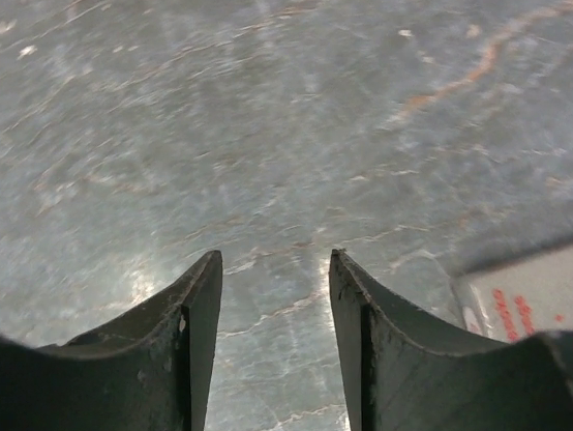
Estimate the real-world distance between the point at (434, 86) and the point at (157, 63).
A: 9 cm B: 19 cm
B
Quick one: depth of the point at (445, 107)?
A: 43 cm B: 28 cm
B
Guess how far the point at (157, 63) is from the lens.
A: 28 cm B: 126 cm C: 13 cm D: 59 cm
A
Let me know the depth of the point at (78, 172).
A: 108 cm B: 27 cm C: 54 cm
B
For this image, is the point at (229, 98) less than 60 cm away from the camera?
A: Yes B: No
A
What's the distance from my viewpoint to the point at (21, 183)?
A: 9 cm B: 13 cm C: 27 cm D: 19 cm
C
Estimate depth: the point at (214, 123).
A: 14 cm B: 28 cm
B
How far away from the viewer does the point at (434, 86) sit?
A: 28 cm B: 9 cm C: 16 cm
A
